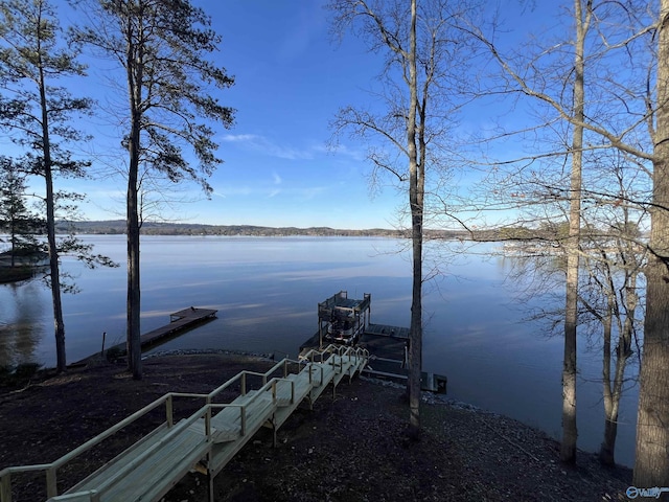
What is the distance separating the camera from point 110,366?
10.7 metres

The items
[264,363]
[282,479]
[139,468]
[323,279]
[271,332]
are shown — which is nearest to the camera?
[139,468]

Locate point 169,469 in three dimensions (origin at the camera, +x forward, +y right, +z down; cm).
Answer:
(341, -196, 259)

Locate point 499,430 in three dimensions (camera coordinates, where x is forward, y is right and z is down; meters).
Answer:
(8.53, 4.89, 5.32)

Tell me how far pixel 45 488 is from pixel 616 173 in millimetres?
8424

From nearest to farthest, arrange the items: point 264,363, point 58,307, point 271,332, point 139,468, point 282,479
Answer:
point 139,468 < point 282,479 < point 58,307 < point 264,363 < point 271,332

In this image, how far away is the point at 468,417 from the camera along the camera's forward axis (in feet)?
30.2

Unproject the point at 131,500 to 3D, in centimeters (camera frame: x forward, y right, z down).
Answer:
(297, -211, 258)

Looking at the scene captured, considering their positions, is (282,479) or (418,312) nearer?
(282,479)

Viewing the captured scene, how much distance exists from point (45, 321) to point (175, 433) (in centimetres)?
2767

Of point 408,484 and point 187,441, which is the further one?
point 408,484

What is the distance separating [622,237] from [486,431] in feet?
26.4

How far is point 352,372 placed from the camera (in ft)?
35.3

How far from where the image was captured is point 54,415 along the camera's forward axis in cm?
623

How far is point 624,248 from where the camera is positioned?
2.66 meters

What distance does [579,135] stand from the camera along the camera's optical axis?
13.8 feet

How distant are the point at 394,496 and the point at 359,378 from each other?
7.47 meters

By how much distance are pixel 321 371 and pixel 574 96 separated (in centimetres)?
735

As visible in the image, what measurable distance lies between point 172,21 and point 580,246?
10.4 metres

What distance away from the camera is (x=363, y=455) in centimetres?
570

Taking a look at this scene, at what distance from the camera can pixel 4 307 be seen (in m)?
26.1

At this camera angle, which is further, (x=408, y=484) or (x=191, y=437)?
(x=408, y=484)

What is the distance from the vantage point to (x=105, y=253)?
78.8 m
